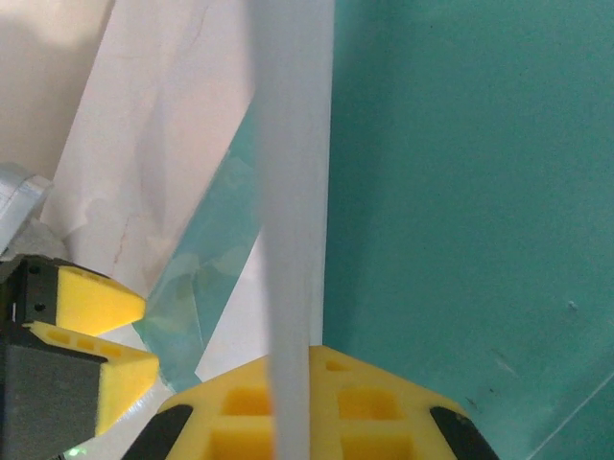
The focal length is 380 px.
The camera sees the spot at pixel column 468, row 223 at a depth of 0.16 metres.
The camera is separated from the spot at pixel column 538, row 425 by 0.14 metres.
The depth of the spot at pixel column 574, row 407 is 0.13 metres.
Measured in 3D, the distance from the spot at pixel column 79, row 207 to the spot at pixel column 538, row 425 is 0.44 metres.
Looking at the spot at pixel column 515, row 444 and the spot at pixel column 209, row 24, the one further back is the spot at pixel column 209, row 24.
